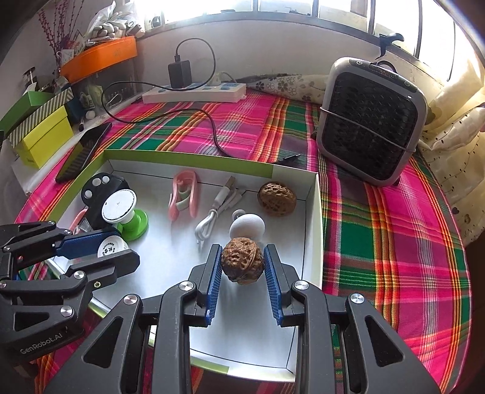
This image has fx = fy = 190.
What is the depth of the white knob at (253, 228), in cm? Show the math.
Physical span ≈ 2.4 cm
Edge pixels: (231, 225), (265, 230)
Span in the image = √((265 − 231)² + (230 − 225)²) = 34 px
Distance from the camera = focal length × physical span ÷ span in the image = 190 × 2.4 ÷ 34 = 13.4 cm
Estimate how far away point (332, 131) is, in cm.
17.8
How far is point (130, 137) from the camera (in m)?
0.258
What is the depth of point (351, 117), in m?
0.154
